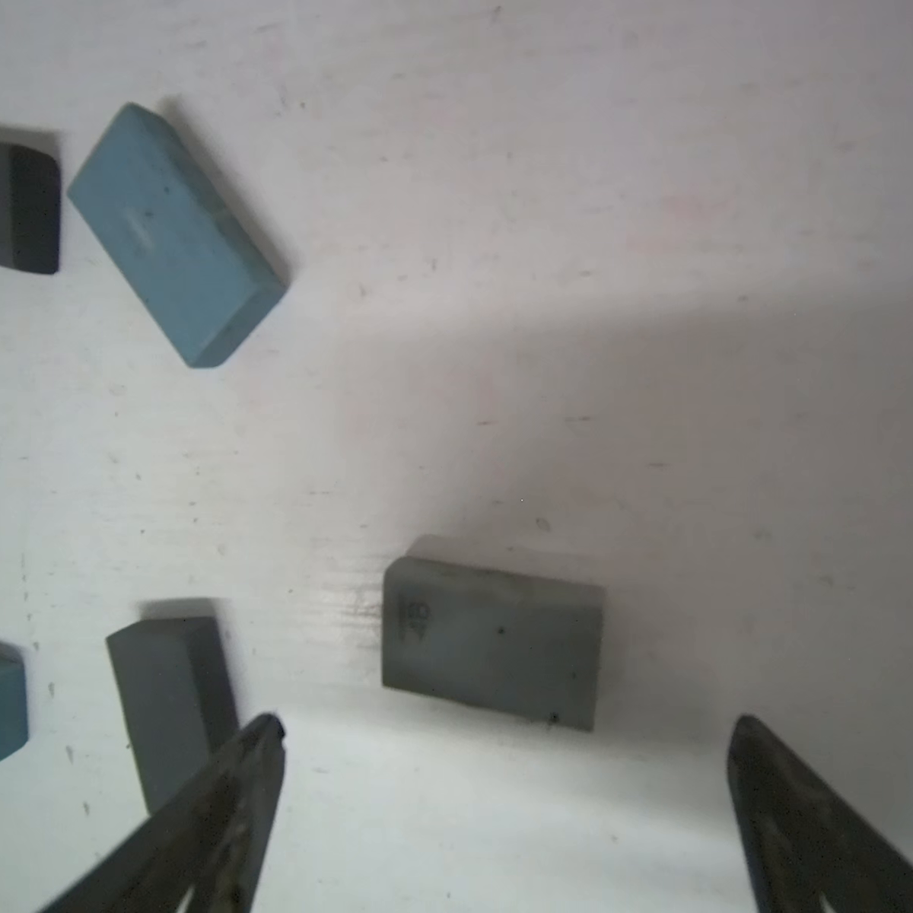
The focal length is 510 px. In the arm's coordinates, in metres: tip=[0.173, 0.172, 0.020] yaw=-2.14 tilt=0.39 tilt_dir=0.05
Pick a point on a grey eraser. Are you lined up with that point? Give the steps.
Grey eraser: pixel (494, 641)
Spot straight below the gripper: (508, 722)
Offset right in the picture ≈ -0.003 m
Offset up in the picture ≈ 0.016 m
Picture right, in the arm's axes = (cos(yaw), sin(yaw)) = (cos(-2.14), sin(-2.14)) = (-0.539, -0.842)
Picture up, in the arm's axes = (-sin(yaw), cos(yaw)) = (0.842, -0.539)
Move = offset right × picture right + offset up × picture up = -0.003 × (-0.539, -0.842) + 0.016 × (0.842, -0.539) = (0.015, -0.006) m
New position = tip + move = (0.173, 0.172) + (0.015, -0.006) = (0.188, 0.166) m
Length of the move = √(0.015² + (-0.006)²) = 0.016 m
Lined up (within 0.02 m)? 0.016 < 0.02, so yes
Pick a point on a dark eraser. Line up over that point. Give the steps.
Dark eraser: pixel (170, 694)
Spot straight below the gripper: (508, 722)
Offset right in the picture ≈ -0.081 m
Offset up in the picture ≈ -0.007 m (measured parallel to the ground, though from here the point appears above the landing spot)
Picture right, in the arm's axes = (cos(yaw), sin(yaw)) = (cos(-2.14), sin(-2.14)) = (-0.539, -0.842)
Picture up, in the arm's axes = (-sin(yaw), cos(yaw)) = (0.842, -0.539)
Move = offset right × picture right + offset up × picture up = -0.081 × (-0.539, -0.842) + (-0.007) × (0.842, -0.539) = (0.038, 0.072) m
New position = tip + move = (0.173, 0.172) + (0.038, 0.072) = (0.211, 0.244) m
Length of the move = √(0.038² + 0.072²) = 0.081 m
Lined up before moving (within 0.02 m)? 0.081 ≥ 0.02, so no
